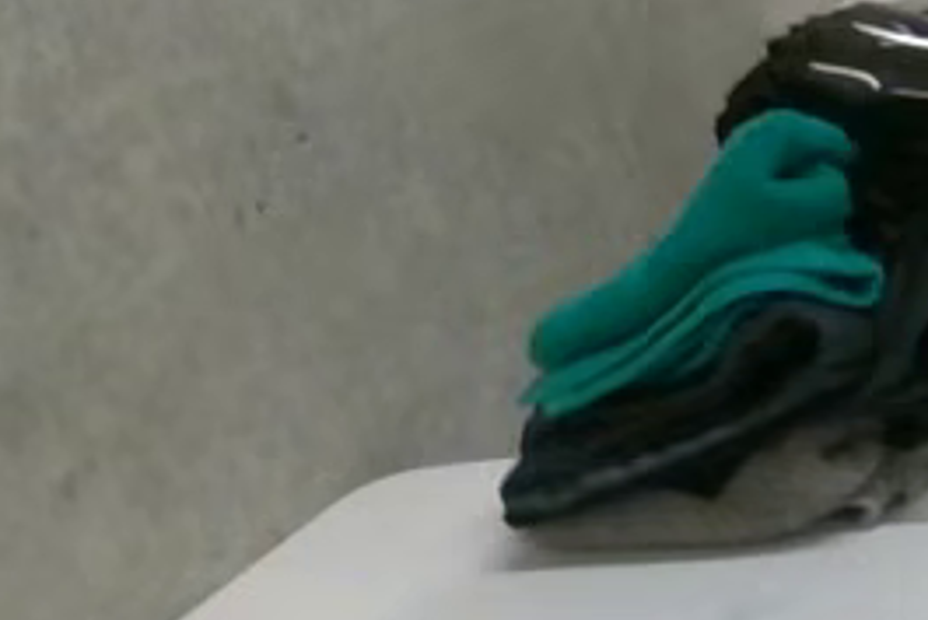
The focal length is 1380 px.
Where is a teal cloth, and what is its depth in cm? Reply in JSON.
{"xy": [754, 236], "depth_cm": 61.5}
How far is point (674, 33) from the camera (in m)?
1.503
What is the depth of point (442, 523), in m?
0.831
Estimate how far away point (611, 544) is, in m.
0.686
